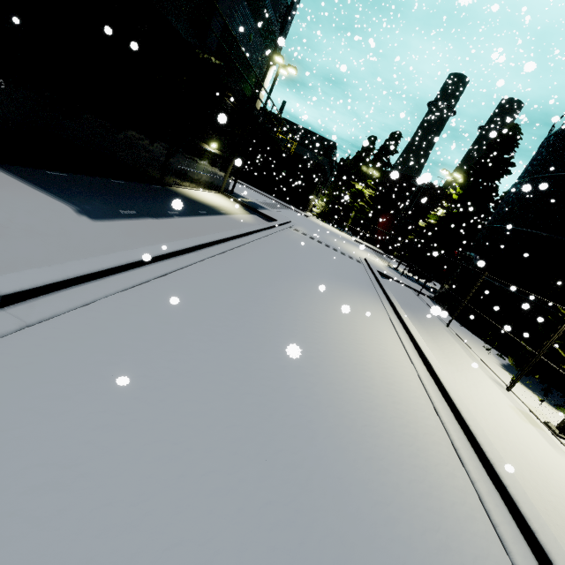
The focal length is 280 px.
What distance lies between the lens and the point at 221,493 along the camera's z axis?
8.86ft

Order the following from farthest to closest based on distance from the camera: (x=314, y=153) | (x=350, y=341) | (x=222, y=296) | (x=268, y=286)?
(x=314, y=153) > (x=268, y=286) > (x=350, y=341) > (x=222, y=296)

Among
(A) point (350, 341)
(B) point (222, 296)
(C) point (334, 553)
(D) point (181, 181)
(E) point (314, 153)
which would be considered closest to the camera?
(C) point (334, 553)

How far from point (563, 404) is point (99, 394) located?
15239mm

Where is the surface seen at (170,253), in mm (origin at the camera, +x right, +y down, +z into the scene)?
(-2688, -691, 6801)

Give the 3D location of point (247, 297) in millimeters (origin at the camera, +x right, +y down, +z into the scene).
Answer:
(-866, 362, 7020)

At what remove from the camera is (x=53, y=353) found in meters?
3.24

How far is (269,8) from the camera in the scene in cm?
1609

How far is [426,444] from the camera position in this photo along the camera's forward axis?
4.85 meters

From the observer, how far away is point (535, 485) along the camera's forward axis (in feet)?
17.6

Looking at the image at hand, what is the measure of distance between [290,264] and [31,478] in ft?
34.0

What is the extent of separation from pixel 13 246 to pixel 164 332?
3.32m

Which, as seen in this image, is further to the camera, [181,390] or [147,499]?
[181,390]

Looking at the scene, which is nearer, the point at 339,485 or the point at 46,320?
the point at 339,485

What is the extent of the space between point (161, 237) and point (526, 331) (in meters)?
16.6

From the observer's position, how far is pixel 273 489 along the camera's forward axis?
2.96m

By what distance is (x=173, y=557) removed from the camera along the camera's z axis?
2146mm

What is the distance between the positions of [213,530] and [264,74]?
23.5 m

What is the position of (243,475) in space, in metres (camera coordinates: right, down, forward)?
(-0.41, 2.01, 2.95)

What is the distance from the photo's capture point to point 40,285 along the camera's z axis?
3.76m

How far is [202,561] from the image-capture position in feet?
7.21

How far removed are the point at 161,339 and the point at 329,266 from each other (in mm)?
12219

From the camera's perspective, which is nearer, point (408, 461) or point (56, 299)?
point (56, 299)
